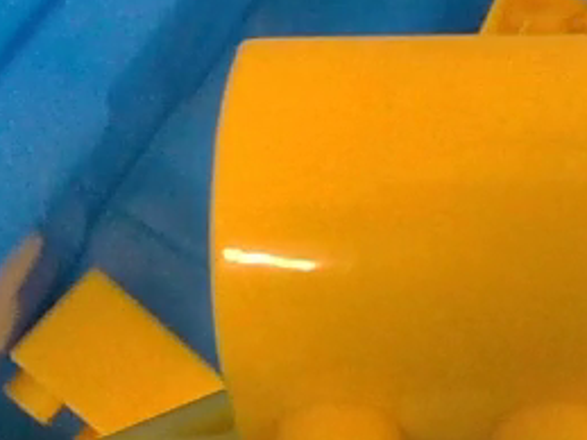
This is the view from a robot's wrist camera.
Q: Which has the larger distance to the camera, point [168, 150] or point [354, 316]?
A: Point [168, 150].
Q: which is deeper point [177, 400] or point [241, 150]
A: Point [177, 400].
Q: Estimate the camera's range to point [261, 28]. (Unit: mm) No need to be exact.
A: Roughly 210 millimeters.
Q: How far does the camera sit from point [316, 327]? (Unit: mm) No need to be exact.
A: Roughly 68 millimeters.
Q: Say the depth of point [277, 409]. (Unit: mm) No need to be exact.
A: Roughly 72 millimeters.
